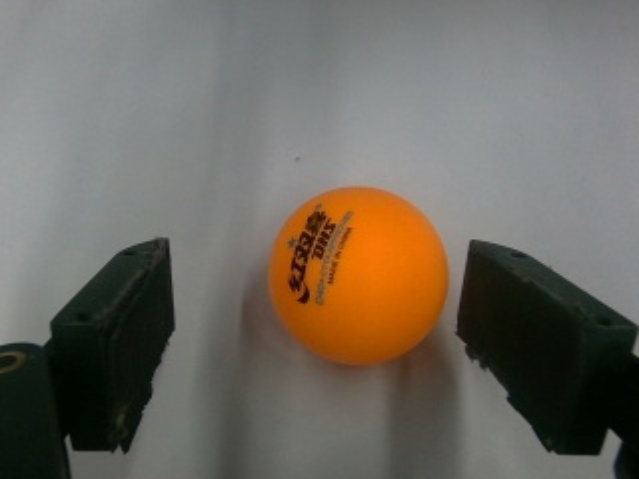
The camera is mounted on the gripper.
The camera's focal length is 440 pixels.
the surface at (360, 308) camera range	8.7 centimeters
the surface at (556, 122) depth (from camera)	14.4 centimeters
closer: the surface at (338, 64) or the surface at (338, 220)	The surface at (338, 220)
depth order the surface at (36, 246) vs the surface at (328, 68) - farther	The surface at (328, 68)
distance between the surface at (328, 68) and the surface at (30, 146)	10.6 centimeters
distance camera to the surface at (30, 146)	13.9 centimeters
